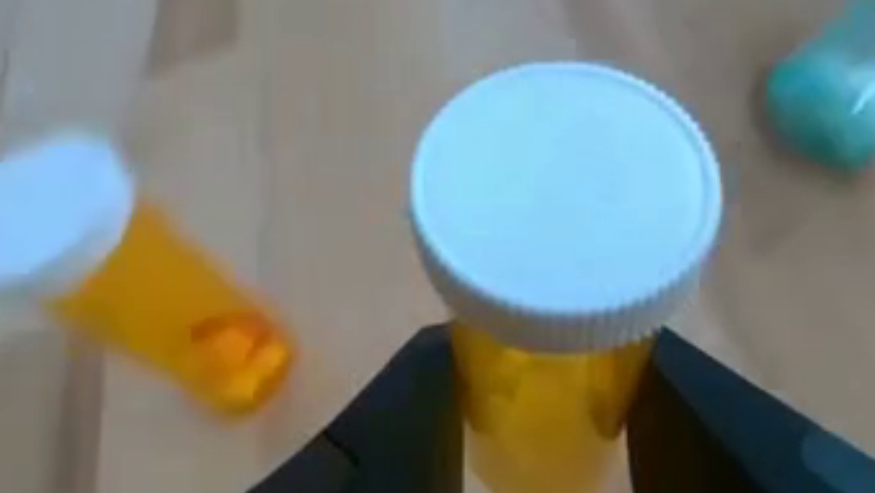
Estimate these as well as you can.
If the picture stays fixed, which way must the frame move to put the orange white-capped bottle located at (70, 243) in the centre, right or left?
Left
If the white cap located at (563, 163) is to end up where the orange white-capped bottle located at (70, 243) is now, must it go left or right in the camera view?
Left
